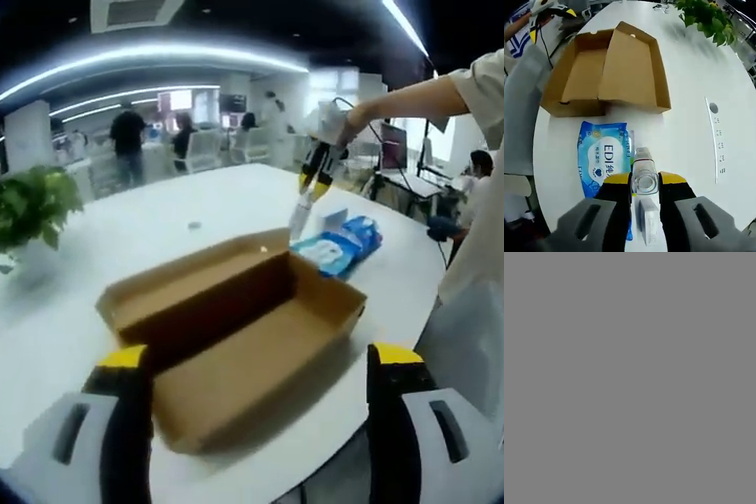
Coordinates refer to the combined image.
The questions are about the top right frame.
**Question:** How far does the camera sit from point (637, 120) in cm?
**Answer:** around 27.5 centimeters

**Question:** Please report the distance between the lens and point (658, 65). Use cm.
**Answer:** around 28.4 centimeters

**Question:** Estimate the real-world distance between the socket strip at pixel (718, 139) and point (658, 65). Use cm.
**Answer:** around 29.6 centimeters

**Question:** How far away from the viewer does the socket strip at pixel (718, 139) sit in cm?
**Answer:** around 26.1 centimeters

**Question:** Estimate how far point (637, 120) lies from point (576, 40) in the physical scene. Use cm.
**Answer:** around 37.8 centimeters

